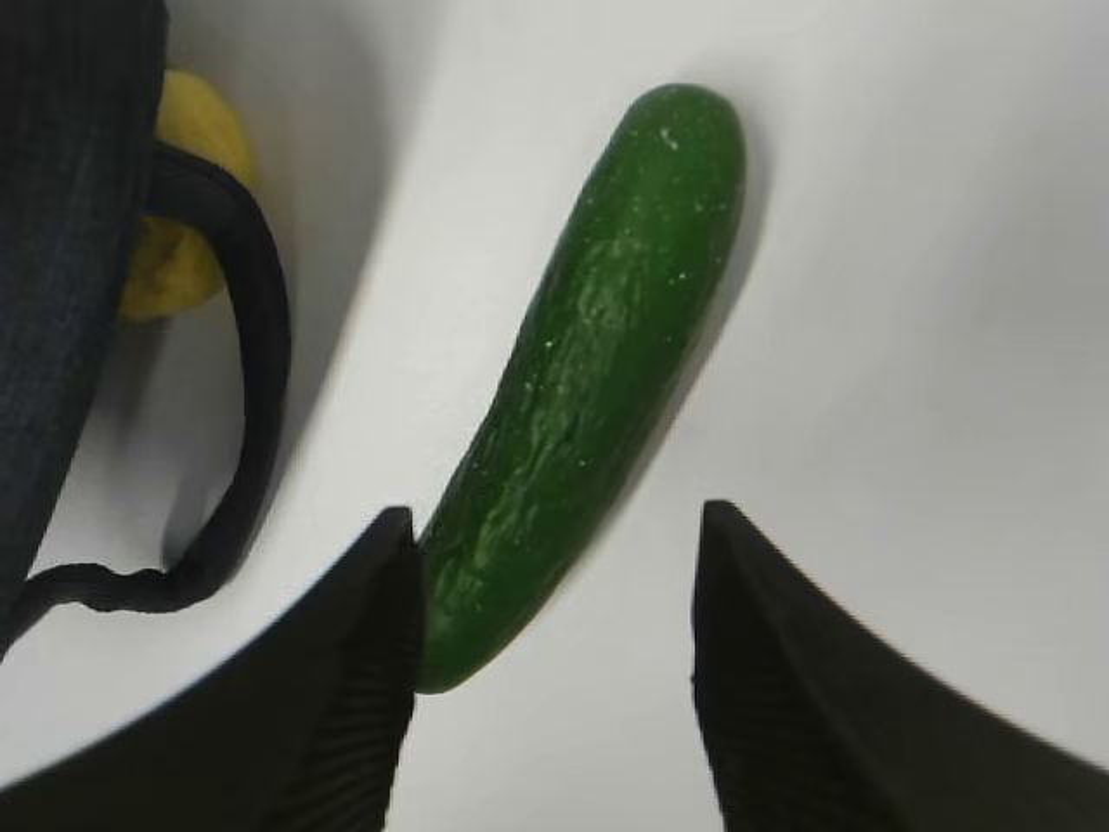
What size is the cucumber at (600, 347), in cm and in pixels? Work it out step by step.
Real span ~ 17.4 cm
Edges: (441, 691), (718, 95)
Apparent span = sqrt((718 - 441)**2 + (691 - 95)**2) = 657 px
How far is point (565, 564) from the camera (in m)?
0.231
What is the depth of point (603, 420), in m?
0.213
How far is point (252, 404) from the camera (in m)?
0.258
